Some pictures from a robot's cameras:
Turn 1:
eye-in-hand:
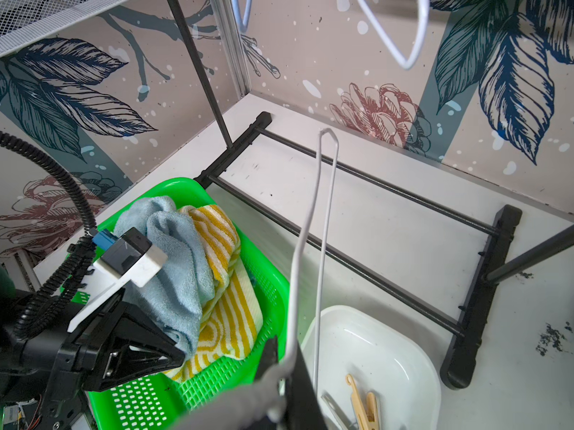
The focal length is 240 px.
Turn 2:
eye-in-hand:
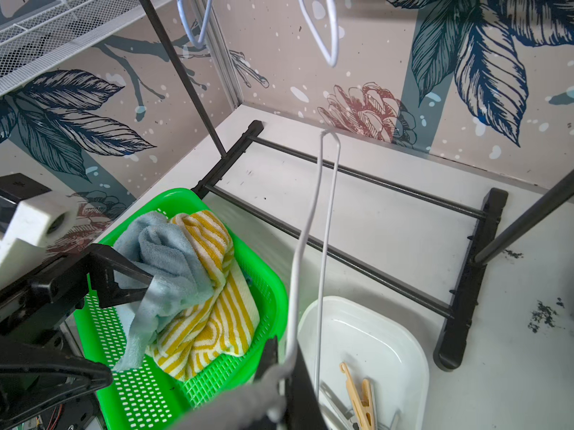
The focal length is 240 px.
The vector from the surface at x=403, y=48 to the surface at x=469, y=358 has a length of 50.5 cm.
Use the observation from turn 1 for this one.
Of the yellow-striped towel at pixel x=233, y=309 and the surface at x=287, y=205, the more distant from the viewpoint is the surface at x=287, y=205.
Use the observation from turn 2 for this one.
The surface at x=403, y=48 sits 47.1 cm from the camera.
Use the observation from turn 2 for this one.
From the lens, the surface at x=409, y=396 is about 31.5 cm away.
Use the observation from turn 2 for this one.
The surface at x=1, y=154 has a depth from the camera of 47.1 cm.
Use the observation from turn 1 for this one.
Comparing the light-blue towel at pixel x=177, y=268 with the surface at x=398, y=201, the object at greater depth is the surface at x=398, y=201.
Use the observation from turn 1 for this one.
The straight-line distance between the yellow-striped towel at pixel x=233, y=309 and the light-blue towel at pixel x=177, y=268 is 12.4 cm.
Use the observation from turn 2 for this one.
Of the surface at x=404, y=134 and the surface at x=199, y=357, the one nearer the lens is the surface at x=199, y=357.
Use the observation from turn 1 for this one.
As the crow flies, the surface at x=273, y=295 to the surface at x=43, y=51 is 60.6 cm.
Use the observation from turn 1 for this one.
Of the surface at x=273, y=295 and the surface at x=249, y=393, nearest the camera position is the surface at x=249, y=393.
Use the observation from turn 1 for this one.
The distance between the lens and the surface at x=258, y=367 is 7.8 cm.
